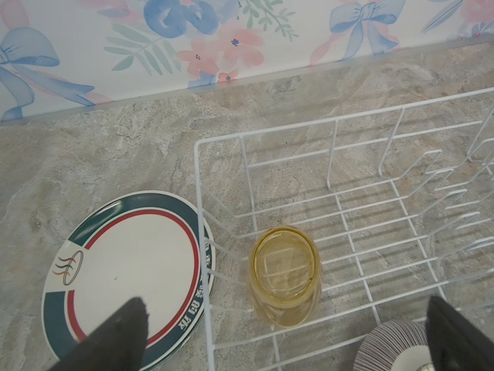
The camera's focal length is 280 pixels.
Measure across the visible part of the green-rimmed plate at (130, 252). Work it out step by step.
Real size: about 16.6 cm
Opposite edges: (45, 281), (201, 281)
Size in the image = 201 - 45 = 156 px
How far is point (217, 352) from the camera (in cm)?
30.2
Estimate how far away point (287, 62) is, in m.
0.539
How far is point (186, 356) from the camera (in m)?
0.300
